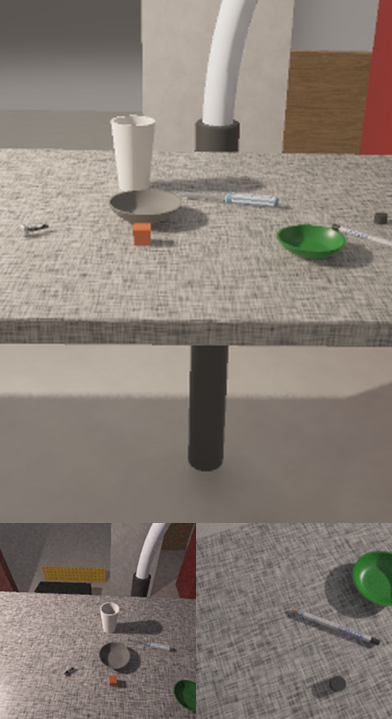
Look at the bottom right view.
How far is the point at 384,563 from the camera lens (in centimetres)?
35.6

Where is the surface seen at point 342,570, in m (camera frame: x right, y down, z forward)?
(0.069, -0.073, 0.357)

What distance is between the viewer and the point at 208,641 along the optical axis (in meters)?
0.307

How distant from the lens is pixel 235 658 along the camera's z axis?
0.992ft

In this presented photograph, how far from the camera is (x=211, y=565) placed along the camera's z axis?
1.134 ft

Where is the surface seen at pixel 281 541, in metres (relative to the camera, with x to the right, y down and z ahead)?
(-0.020, -0.121, 0.368)

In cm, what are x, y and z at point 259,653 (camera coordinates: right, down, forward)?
(-4.5, 4.1, 30.7)

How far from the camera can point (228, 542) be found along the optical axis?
361 mm

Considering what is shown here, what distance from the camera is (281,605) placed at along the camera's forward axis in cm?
33.2

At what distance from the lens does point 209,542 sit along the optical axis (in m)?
0.360

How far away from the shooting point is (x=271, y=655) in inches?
12.08

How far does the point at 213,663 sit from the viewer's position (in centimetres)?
29.8
